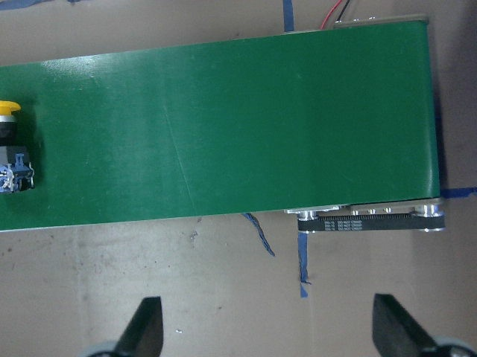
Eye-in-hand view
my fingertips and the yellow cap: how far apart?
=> 28.1 centimetres
